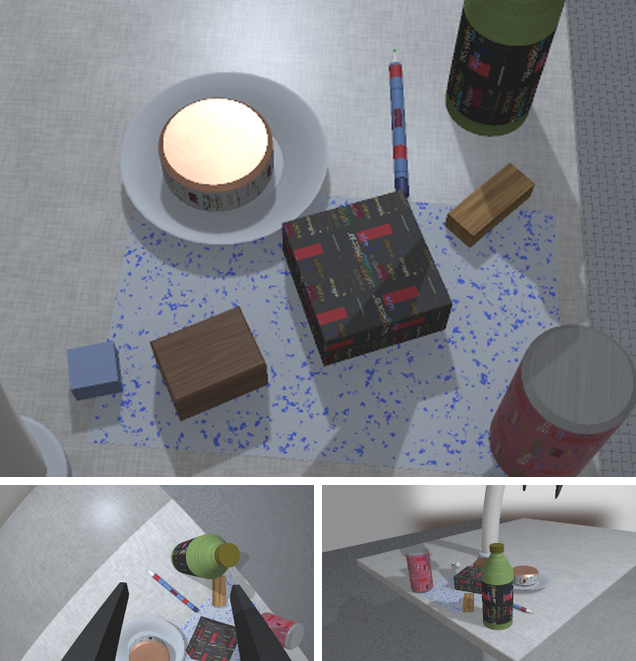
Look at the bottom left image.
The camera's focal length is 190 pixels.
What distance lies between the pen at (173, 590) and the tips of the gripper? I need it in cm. 27.6
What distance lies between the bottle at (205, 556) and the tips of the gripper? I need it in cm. 14.4
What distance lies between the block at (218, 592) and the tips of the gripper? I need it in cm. 30.5
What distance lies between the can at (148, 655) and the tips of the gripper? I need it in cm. 29.1
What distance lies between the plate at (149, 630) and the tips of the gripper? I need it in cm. 30.1
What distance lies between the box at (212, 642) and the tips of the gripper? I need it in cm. 31.1
